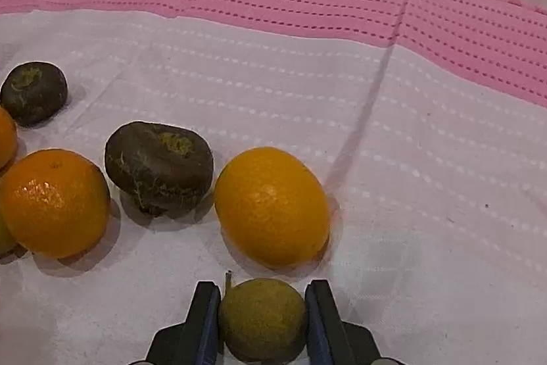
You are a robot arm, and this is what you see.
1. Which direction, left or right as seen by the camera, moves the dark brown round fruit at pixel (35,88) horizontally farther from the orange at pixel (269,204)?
left
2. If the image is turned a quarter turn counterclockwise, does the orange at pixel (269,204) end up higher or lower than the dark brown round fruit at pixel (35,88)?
higher
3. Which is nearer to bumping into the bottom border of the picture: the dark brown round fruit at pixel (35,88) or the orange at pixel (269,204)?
the orange
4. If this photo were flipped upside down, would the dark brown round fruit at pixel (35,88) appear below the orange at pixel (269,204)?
yes
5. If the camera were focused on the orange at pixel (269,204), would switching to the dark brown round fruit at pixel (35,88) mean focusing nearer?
no
